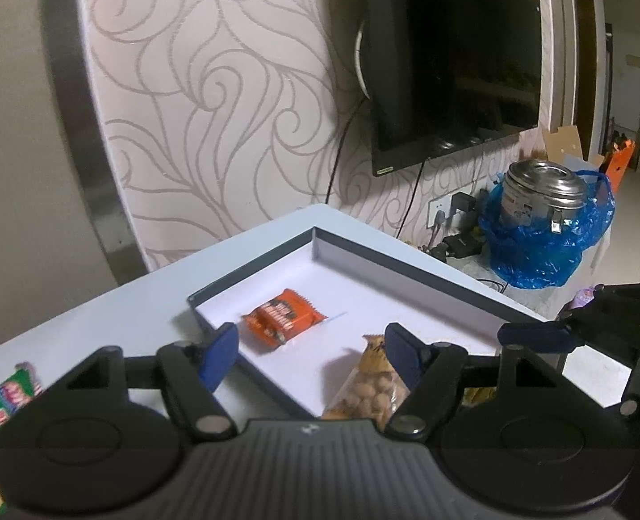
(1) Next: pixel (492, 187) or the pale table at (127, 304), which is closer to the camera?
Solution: the pale table at (127, 304)
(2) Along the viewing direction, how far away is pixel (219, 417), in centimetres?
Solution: around 6.4cm
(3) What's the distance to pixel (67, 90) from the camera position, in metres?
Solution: around 0.285m
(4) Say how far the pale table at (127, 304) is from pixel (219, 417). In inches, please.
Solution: around 13.8in
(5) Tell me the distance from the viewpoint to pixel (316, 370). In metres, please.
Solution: around 0.261m
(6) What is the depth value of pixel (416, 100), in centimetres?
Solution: around 59.6cm
